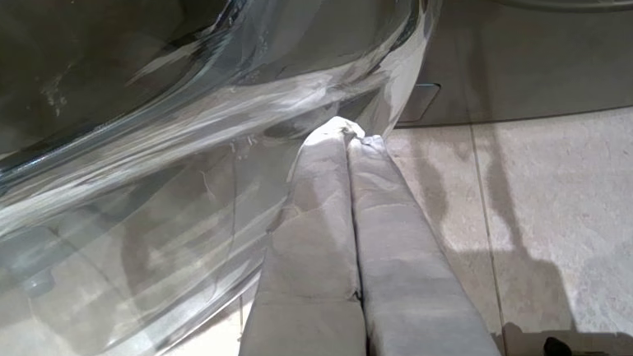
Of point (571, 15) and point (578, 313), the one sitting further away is point (578, 313).
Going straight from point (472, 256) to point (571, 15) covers 34.3 centimetres.
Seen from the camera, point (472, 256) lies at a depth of 74.3 centimetres.
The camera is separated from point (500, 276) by 73.5 centimetres.
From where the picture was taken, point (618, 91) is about 74.0 centimetres away.
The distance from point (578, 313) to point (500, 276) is 11.2 centimetres.
